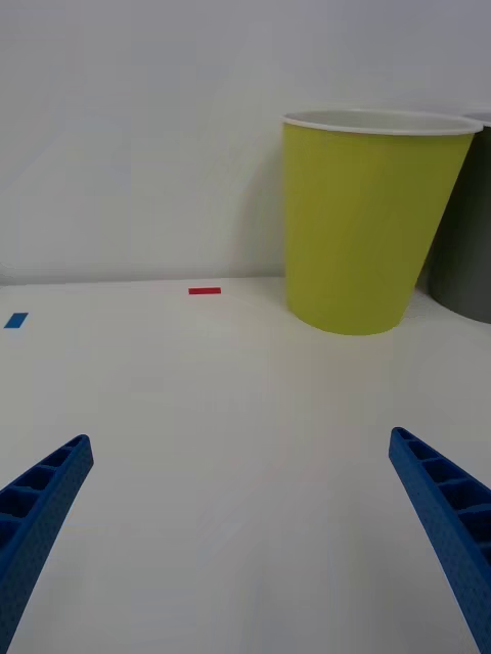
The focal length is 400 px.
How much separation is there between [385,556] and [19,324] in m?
0.460

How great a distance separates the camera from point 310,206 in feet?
1.357

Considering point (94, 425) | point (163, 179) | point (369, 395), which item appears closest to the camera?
point (94, 425)

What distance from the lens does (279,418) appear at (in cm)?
36.3

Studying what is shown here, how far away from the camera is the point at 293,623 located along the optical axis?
0.749 feet

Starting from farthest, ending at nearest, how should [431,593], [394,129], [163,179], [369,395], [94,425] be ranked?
1. [163,179]
2. [394,129]
3. [369,395]
4. [94,425]
5. [431,593]

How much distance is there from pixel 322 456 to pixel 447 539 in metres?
0.224

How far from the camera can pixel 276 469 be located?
31.4 centimetres

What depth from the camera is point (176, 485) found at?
0.298 meters

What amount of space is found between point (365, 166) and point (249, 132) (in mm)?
214

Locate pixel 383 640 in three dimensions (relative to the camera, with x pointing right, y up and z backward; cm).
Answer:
(7.8, -17.4, -22.2)

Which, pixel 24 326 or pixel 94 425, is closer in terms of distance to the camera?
pixel 94 425

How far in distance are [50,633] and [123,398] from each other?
18.8 cm

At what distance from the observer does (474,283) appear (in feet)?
1.642

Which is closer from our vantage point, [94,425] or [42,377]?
[94,425]

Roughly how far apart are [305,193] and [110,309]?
28.6cm

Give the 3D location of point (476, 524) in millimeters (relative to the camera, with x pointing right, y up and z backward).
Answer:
(63, -53, -108)

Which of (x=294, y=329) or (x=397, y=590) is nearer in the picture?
(x=397, y=590)

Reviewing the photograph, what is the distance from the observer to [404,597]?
0.786 ft

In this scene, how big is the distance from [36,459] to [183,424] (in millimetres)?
118

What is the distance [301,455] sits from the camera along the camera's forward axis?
0.327 meters

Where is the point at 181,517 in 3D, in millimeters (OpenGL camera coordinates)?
(-43, -131, -277)

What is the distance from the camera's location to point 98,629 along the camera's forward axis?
22.1cm
